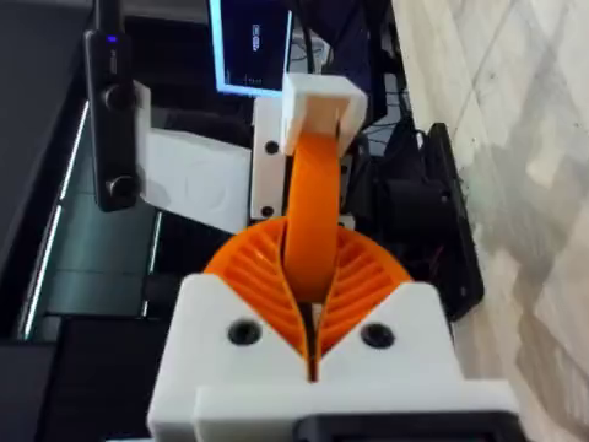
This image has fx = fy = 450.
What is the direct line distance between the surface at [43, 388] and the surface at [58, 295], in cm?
207.2 cm
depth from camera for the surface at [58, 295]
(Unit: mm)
3705 mm
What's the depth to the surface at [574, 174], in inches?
10.8 in
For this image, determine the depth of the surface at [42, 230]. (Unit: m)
2.554 m
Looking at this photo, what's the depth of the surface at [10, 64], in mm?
2660 mm
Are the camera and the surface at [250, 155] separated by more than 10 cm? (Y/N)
Y
